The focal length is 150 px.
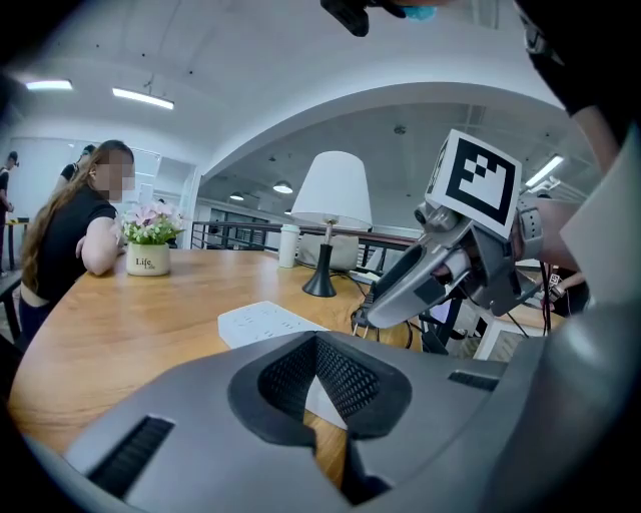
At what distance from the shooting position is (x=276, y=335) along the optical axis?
0.152 m

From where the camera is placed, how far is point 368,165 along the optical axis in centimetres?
329.2

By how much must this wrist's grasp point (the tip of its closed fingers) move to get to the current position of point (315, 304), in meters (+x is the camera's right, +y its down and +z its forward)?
(-0.012, 0.052, 0.216)

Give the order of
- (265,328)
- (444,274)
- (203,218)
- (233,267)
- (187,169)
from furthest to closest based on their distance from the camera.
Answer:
(203,218) → (187,169) → (233,267) → (265,328) → (444,274)

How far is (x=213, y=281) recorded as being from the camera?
0.341 metres

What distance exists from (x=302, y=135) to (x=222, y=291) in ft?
11.490

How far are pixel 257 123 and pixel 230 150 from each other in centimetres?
74.6

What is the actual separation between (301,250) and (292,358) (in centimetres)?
74.5

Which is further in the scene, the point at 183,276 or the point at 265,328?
the point at 183,276

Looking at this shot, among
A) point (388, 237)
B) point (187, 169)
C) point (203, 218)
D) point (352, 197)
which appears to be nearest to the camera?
point (352, 197)

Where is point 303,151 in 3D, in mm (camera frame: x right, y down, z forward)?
(-328, -2539, 3214)

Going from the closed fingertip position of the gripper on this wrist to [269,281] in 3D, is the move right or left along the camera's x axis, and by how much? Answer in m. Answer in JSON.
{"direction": "left", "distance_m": 0.148}

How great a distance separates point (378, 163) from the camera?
10.222 ft

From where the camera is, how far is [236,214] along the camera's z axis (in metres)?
5.386

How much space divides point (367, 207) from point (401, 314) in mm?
266

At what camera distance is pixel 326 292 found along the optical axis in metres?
0.384

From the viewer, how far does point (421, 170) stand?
2.837 metres

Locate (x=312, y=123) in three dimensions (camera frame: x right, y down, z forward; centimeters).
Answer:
(-4.8, -139.0, 127.5)

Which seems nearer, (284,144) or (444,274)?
(444,274)

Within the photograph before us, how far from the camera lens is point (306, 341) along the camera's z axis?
0.094m

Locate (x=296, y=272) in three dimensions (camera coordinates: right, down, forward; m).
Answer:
(-0.083, 0.062, 0.603)

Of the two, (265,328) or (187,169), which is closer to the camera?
(265,328)

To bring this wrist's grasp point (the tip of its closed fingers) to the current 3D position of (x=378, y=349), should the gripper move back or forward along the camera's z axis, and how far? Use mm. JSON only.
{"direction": "back", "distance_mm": 37}

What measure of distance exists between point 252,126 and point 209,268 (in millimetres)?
2342

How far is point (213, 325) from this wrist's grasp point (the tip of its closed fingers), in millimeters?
176

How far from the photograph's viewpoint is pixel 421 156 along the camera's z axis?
2.416 metres

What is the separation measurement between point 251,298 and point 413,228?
6.542 metres
